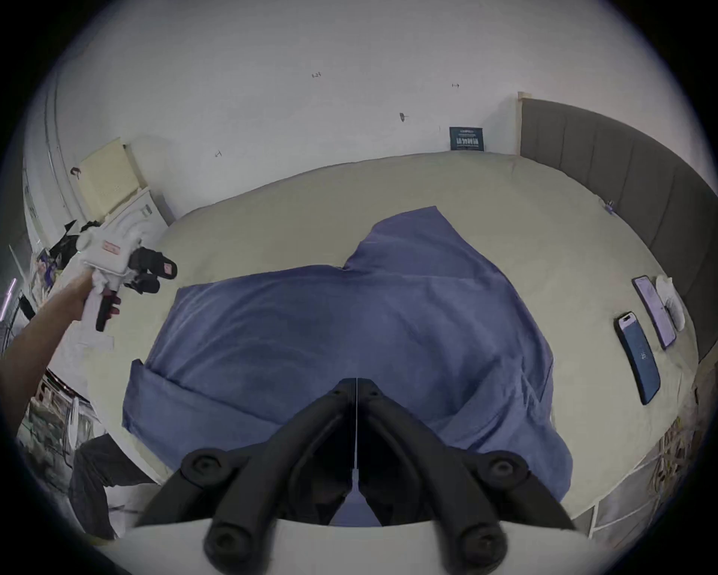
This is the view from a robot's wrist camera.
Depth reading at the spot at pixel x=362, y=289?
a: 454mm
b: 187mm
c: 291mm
c
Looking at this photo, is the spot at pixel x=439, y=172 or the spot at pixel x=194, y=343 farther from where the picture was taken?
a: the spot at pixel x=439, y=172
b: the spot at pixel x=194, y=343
a
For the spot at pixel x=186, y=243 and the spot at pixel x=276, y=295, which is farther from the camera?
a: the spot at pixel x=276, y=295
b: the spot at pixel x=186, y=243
b
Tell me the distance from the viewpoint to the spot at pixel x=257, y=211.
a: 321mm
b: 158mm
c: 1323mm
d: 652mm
d
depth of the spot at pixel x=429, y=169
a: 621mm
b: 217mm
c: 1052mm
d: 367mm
a
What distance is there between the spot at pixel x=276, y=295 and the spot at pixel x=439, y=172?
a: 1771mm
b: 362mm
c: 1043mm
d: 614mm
d
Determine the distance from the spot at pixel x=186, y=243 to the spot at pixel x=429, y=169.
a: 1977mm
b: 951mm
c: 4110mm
b
